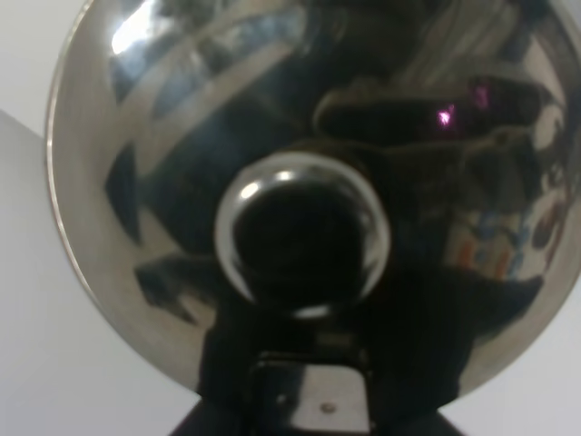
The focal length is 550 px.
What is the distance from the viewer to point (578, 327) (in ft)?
0.923
